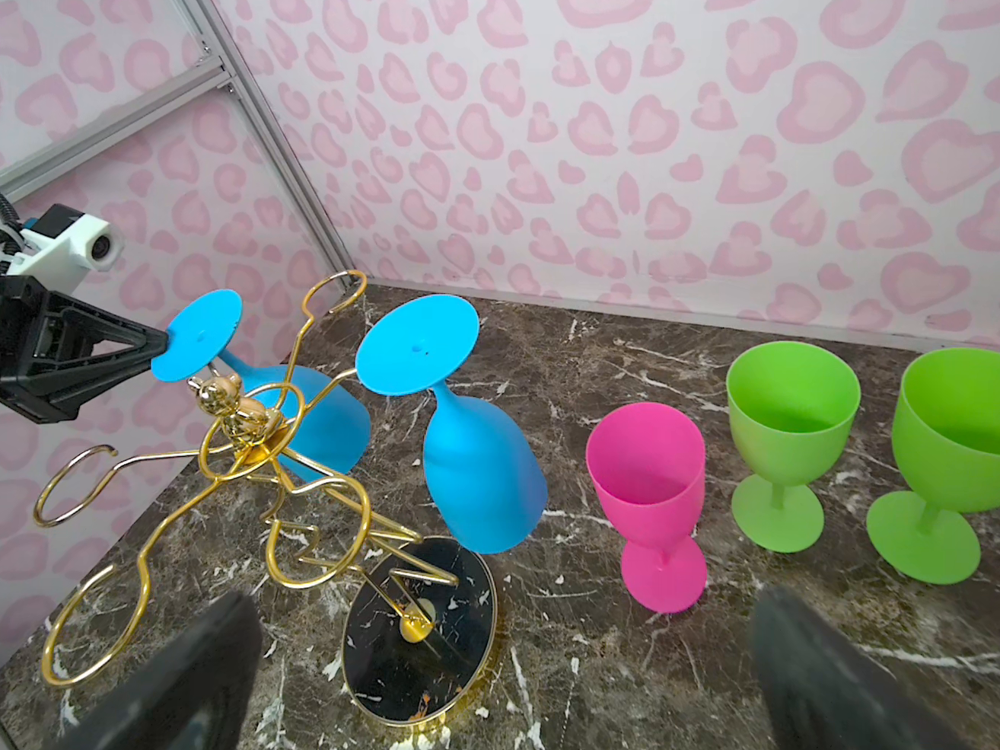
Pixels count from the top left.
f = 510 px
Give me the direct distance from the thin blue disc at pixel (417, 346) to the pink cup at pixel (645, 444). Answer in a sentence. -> The distance separating the thin blue disc at pixel (417, 346) and the pink cup at pixel (645, 444) is roughly 21.0cm.
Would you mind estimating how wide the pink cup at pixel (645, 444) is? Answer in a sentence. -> A grasp on the pink cup at pixel (645, 444) requires a jaw opening of about 6.7cm.
